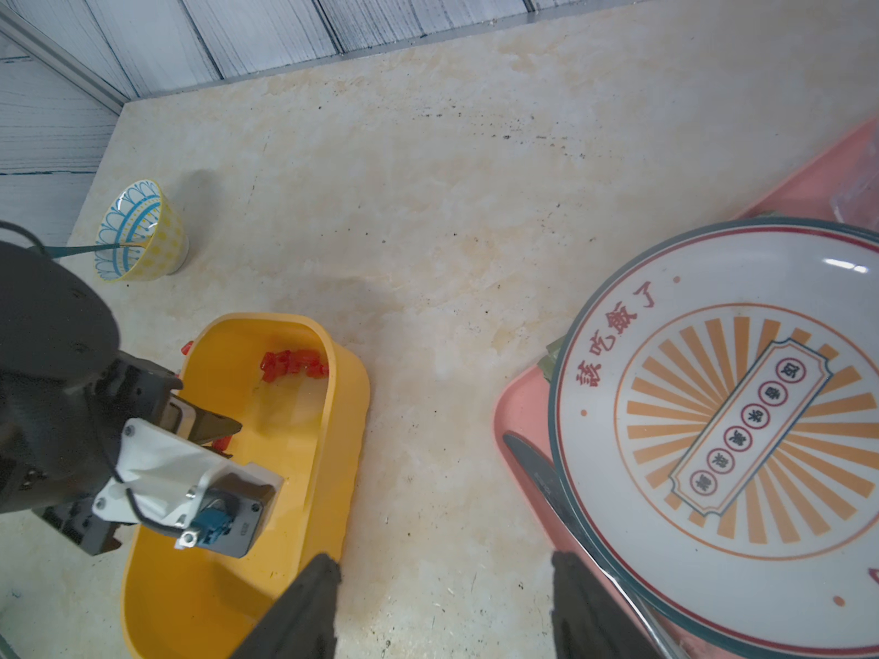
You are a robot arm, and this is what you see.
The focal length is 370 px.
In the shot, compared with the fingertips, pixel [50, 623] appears lower.
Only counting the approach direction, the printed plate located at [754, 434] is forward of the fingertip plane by 9.8 cm.
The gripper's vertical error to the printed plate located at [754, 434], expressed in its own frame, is 3.9 cm down.
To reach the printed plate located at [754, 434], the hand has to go right.
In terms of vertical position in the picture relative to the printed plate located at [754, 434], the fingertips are further down.
